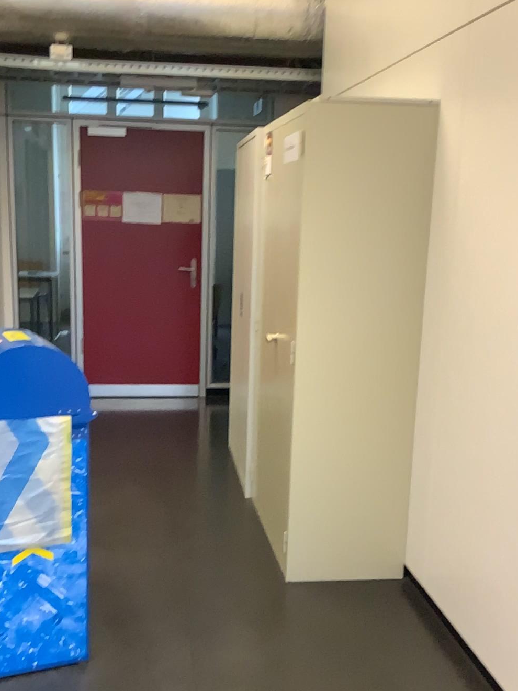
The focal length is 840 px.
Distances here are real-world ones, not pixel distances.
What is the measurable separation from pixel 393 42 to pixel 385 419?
1670mm

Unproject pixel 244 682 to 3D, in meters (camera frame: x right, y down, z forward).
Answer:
(-0.05, 1.08, 2.63)

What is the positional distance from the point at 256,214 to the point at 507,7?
1.94 meters

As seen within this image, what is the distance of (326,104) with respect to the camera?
3.19 metres

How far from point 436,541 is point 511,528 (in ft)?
2.31

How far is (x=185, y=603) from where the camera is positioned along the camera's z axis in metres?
3.16

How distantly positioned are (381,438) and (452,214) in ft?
3.03

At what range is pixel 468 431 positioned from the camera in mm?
2893

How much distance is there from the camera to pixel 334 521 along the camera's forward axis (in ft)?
11.1

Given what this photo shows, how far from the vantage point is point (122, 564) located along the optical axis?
350 centimetres

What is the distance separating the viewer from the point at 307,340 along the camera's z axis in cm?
325

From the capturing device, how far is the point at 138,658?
274cm

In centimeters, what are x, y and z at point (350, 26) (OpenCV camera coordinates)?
(48, -167, 448)

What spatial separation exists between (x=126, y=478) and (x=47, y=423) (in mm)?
2139

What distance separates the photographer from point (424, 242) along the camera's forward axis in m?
3.28

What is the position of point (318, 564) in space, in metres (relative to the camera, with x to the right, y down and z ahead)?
(0.25, 0.90, 3.41)

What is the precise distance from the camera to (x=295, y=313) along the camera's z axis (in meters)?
3.23
